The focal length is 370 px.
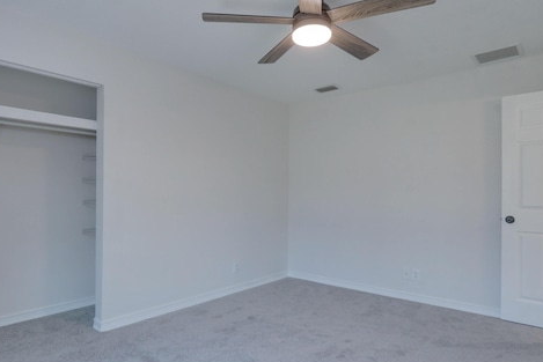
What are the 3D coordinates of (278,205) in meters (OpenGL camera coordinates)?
(0.08, -0.33, -5.12)

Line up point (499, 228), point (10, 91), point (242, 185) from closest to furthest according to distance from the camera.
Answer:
point (10, 91), point (499, 228), point (242, 185)

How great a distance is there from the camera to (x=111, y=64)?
3.15 m

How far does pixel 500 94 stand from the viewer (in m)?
3.76

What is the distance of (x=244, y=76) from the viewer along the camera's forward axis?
4.02m

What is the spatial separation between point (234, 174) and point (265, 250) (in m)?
1.14

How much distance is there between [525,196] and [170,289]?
3.38 meters

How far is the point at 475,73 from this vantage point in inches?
152

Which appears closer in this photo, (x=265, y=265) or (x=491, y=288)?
(x=491, y=288)

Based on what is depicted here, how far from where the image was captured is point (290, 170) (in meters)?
5.29

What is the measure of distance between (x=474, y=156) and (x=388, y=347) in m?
2.13

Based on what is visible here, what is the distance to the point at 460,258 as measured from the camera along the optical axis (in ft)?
12.9

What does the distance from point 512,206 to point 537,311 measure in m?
0.92

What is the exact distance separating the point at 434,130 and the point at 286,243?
2.35m

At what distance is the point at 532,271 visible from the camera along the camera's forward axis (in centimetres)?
346

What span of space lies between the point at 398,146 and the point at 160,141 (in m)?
2.64

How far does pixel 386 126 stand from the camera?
4458 mm

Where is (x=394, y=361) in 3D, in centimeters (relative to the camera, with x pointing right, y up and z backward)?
(85, -126, -268)

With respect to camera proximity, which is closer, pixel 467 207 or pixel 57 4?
pixel 57 4

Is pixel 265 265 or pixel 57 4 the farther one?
pixel 265 265

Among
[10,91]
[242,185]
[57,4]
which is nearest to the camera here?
[57,4]

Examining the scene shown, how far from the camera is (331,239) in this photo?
4.85 m

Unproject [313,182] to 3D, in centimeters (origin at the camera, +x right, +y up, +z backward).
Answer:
(54, -2, -505)
